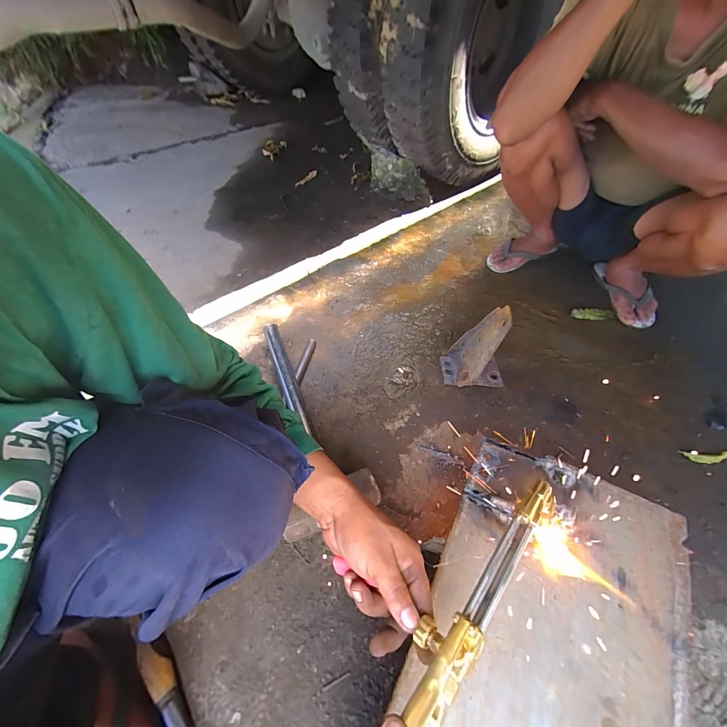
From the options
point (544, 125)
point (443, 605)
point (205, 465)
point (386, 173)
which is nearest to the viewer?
point (205, 465)

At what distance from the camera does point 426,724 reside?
0.235 metres

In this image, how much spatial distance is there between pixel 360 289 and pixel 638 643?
836mm

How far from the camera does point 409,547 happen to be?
0.313 m

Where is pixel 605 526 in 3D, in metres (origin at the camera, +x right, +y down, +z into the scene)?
(0.310, 0.209, 0.407)

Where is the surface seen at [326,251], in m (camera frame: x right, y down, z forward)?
(-0.120, -0.366, 1.035)

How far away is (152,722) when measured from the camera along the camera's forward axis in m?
0.398

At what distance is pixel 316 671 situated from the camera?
0.437 meters

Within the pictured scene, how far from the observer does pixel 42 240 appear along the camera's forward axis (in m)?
0.174

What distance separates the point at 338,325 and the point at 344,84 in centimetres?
96.1

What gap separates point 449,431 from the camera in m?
0.638

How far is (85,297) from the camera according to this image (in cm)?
20.1

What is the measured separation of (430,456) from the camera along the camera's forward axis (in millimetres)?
608

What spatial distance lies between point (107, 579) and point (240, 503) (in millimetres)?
93

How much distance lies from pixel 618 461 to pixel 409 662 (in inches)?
21.30

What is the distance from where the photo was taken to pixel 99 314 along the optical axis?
0.212m

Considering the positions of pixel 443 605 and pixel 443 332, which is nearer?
pixel 443 605

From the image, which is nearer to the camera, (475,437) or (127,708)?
(127,708)

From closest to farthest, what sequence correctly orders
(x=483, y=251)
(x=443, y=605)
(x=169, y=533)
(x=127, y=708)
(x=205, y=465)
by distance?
(x=169, y=533) → (x=205, y=465) → (x=443, y=605) → (x=127, y=708) → (x=483, y=251)

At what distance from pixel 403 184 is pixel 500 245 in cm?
45.2

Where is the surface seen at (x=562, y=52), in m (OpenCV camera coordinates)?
(0.302, -0.471, 0.482)

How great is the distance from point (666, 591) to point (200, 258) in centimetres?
125.6
